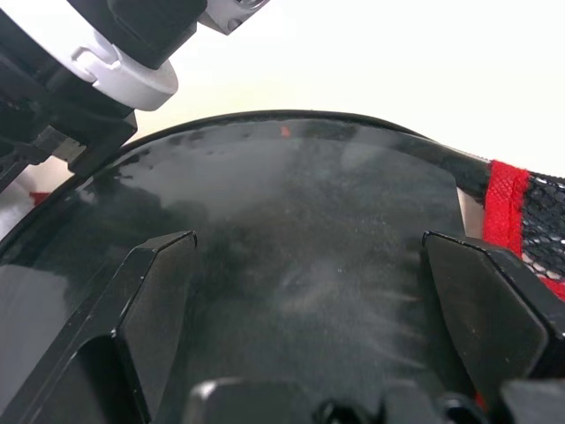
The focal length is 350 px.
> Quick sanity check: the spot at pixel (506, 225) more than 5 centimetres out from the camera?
Yes
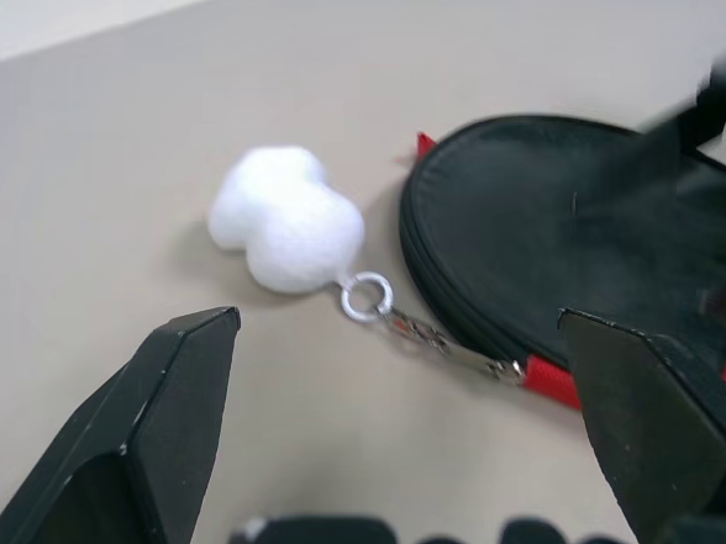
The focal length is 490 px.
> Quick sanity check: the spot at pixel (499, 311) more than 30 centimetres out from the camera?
No
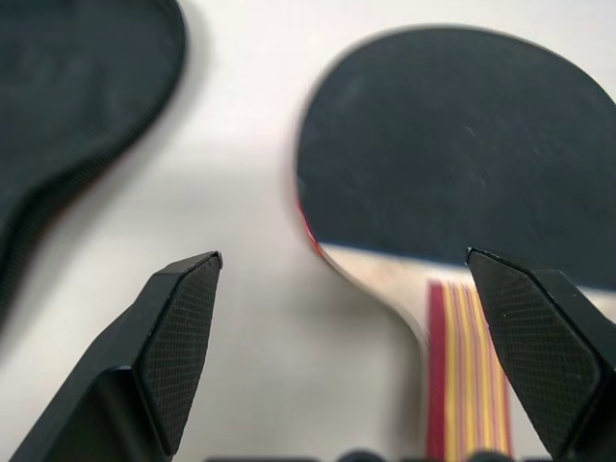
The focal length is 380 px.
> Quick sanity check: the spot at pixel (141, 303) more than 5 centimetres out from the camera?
Yes
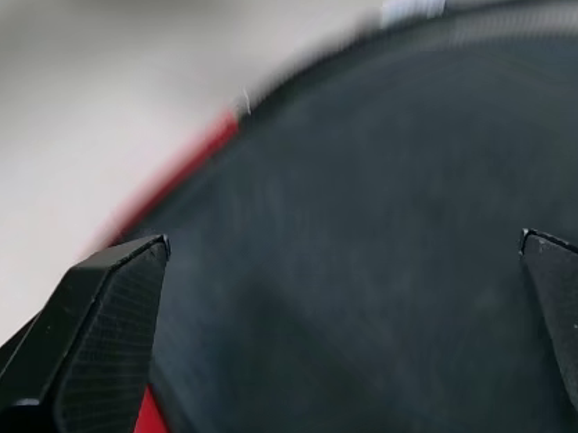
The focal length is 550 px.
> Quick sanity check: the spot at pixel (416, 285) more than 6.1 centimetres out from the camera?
Yes
